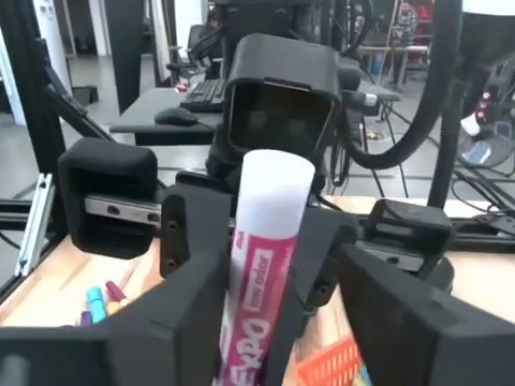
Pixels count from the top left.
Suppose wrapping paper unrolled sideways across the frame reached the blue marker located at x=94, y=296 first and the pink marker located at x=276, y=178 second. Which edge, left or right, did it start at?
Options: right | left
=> left
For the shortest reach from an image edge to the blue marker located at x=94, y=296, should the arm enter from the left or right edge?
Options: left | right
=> left
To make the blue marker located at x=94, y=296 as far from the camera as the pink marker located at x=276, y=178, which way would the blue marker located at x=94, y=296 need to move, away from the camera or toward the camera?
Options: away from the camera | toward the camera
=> toward the camera
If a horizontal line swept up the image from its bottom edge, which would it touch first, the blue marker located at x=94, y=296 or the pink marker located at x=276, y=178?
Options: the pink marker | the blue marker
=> the blue marker
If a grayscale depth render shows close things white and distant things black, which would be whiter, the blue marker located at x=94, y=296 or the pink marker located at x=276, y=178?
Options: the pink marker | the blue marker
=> the pink marker
